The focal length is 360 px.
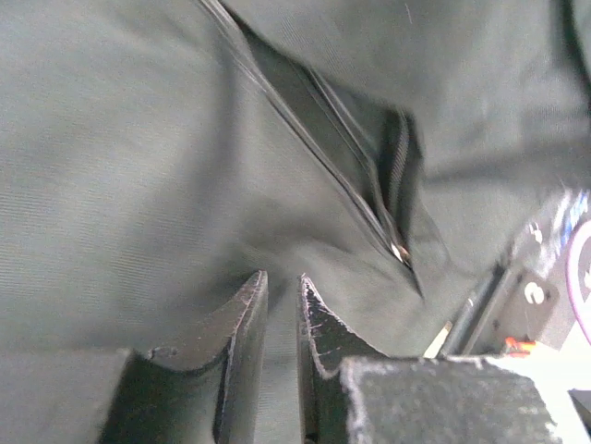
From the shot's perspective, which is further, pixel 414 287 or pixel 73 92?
pixel 414 287

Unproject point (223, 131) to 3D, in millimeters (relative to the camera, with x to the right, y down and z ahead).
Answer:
(-38, -45, 175)

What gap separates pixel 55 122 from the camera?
5.68 inches

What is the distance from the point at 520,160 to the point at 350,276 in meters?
0.147

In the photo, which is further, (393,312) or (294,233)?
(393,312)

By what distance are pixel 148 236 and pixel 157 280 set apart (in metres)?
0.021

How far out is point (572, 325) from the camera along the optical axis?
1.055 feet

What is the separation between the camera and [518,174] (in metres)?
0.247

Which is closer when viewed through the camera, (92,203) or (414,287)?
(92,203)

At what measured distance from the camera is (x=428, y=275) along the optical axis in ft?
0.793

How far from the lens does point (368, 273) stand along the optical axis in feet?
0.733

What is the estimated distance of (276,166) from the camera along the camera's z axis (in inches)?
7.47

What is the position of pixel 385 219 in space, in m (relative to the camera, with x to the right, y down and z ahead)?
(0.052, -0.003, 0.222)

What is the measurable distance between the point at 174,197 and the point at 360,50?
13.3 cm

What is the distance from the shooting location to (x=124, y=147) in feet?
0.508

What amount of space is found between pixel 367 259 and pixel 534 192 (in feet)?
0.437

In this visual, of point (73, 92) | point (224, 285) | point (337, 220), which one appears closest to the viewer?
point (73, 92)

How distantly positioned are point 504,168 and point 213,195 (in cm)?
19.5

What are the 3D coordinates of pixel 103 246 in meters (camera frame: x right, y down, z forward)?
(-0.086, 0.009, 0.155)

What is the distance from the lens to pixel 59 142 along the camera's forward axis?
0.145 metres

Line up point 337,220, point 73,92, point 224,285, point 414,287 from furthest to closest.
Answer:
1. point 414,287
2. point 337,220
3. point 224,285
4. point 73,92

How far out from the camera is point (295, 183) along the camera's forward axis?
19.5 cm

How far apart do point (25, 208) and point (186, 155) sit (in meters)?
0.067
